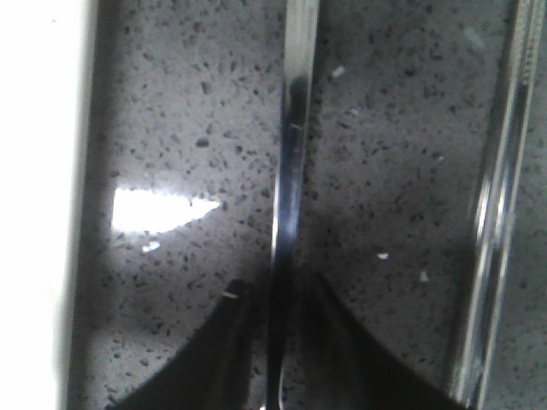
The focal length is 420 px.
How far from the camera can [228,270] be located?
0.406 feet

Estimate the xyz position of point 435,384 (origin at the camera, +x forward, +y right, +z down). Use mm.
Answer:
(131, 51, 59)

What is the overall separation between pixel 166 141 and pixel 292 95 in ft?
0.122

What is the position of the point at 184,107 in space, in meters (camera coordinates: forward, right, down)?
(0.116, -0.024, -0.024)

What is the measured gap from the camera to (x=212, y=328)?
0.086 m

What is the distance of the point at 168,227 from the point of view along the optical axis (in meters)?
0.121

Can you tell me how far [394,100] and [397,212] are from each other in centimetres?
3.2

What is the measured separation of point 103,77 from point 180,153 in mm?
28

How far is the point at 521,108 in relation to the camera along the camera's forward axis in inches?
4.65

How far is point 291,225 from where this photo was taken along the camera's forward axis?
0.121 meters

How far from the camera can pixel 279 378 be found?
0.128 meters

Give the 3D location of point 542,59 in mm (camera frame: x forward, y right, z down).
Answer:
(116, 74, -37)

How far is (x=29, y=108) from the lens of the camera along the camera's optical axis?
11.3cm

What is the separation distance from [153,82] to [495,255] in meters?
0.110

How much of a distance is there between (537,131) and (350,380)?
0.093 metres

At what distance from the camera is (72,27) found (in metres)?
0.109

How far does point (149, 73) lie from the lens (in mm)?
114

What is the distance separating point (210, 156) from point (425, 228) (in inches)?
2.57
